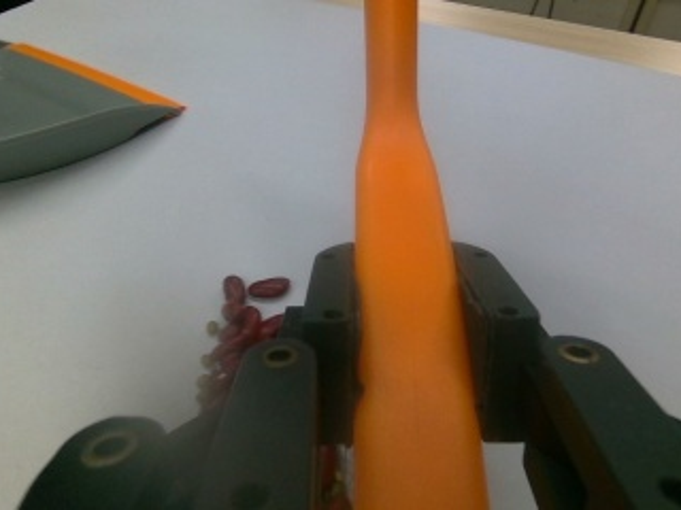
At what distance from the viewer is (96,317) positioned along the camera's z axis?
0.184 meters

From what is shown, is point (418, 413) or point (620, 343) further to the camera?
point (620, 343)

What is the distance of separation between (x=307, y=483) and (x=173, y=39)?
0.378 m

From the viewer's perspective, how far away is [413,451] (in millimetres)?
70

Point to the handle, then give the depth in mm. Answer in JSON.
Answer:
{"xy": [403, 160], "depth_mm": 96}

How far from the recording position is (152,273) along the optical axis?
7.77 inches

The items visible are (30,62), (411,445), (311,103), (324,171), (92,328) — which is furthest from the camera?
(30,62)

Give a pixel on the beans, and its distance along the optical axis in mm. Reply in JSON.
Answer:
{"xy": [243, 313], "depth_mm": 178}

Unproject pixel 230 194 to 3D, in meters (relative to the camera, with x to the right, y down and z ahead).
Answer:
(-0.053, -0.030, 0.227)

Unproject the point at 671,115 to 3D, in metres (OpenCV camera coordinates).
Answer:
(0.182, -0.076, 0.244)

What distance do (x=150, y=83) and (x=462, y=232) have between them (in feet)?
0.765

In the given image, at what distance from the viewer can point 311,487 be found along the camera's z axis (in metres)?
0.048

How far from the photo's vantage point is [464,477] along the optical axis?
67 mm

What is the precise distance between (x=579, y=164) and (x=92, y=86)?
0.957 feet

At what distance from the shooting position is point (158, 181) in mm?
238

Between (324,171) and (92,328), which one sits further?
(324,171)

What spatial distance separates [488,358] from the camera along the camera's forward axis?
7.4 centimetres

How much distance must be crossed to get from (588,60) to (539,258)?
180mm

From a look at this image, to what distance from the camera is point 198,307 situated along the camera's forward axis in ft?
0.602
